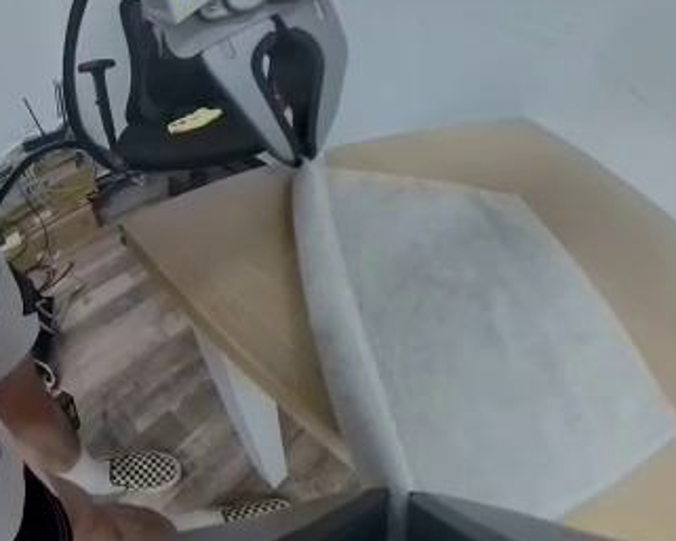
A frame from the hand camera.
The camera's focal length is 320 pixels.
**How far into the scene is the spot at 167,169, counting from the camera?**
Depth: 993 millimetres.

**Estimate the distance between the camera and the towel located at 460,312.**
It's 188 millimetres away.

**What is the depth value of the spot at 407,377?**
The depth is 150 millimetres.

